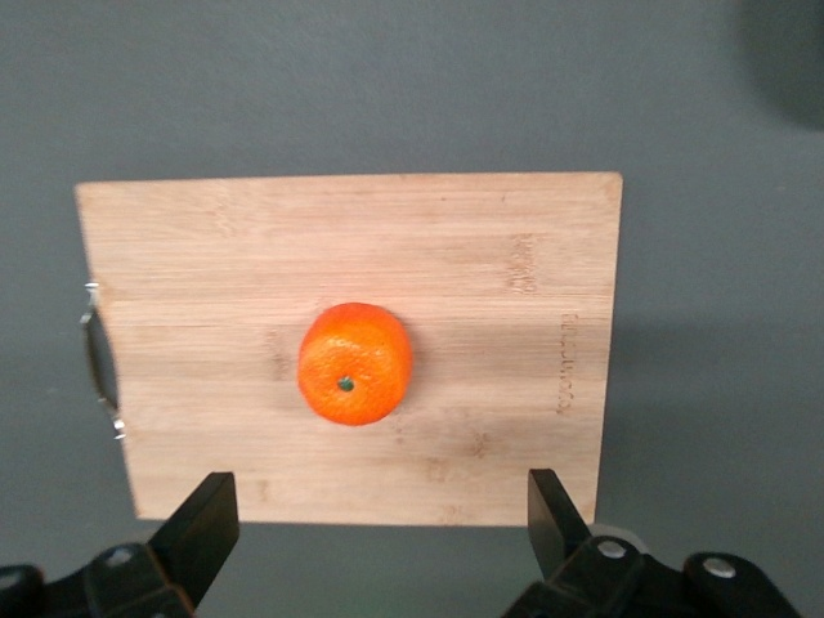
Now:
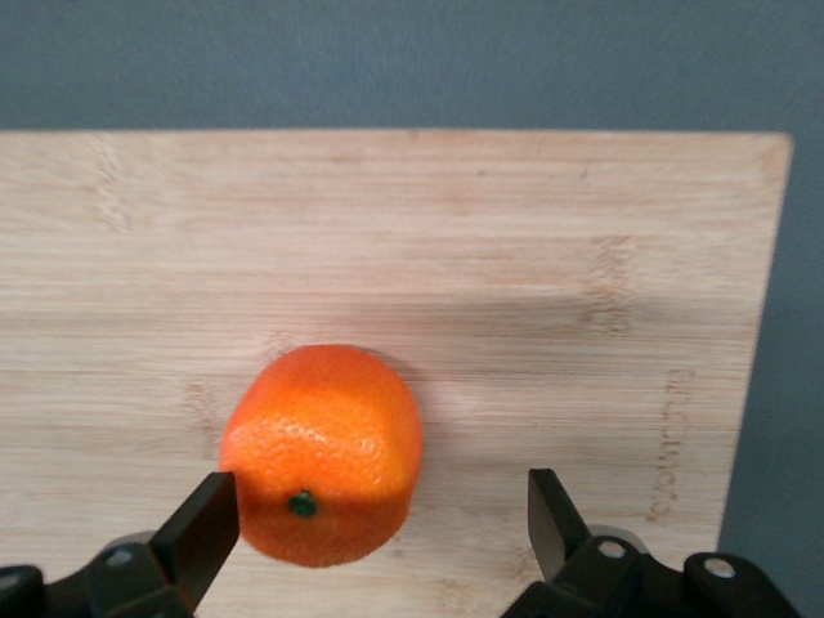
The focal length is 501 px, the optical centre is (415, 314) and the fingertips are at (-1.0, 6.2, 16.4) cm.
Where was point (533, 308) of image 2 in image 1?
[478, 278]
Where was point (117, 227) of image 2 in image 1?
[227, 235]
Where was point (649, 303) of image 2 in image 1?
[547, 273]
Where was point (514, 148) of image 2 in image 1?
[462, 184]
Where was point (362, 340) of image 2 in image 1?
[374, 300]
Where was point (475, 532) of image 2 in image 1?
[449, 424]
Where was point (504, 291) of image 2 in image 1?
[459, 268]
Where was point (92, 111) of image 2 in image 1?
[211, 166]
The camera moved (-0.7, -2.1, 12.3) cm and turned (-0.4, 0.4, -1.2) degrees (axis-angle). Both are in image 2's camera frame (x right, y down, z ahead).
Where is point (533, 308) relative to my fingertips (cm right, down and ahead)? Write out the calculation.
Same point in image 1: (478, 278)
Lens distortion: small
Corrected for the turn = (478, 278) rotated by (0.4, -0.4, 1.2) degrees = (475, 276)
Disparity in x = 475 - 533 = -58 px
Pixels from centre = 475 - 415 = 60 px
Depth = (focal length × move right - pixels from centre × move ahead) / disparity = (501 × (-0.7) - 60 × 12.3) / (-58) = (-350.7 - 738) / (-58) = -1088.7 / (-58) = 18.8 cm
Right of the camera = (x - centre x) × depth / focal length = (533 - 415) × 18.8 / 501 = 4.4 cm
Down from the camera = (y - centre y) × depth / focal length = (308 - 314) × 18.8 / 501 = -0.2 cm
From the fingertips = (right, down, depth) - fingertips = (4.4, -0.2, 18.8) - (-1.0, 6.2, 16.4) = (5.4, -6.4, 2.4) cm
Between the fingers? no
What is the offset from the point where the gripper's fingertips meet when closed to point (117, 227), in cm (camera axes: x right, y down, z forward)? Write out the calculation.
Same point in image 1: (227, 235)
Lens distortion: small
Corrected for the turn = (227, 235) rotated by (0.4, -0.4, 1.2) degrees = (225, 227)
Disparity in x = 225 - 117 = 108 px
Pixels from centre = 225 - 415 = -190 px
Depth = (focal length × move right - pixels from centre × move ahead) / disparity = (501 × (-0.7) - (-190) × 12.3) / 108 = (-350.7 - (-2337)) / 108 = 1986.3 / 108 = 18.4 cm
Right of the camera ≈ -11.1 cm
Down from the camera ≈ -3.2 cm
From the fingertips = (right, down, depth) - fingertips = (-11.1, -3.2, 18.4) - (-1.0, 6.2, 16.4) = (-10.1, -9.4, 2.0) cm
Between the fingers? no
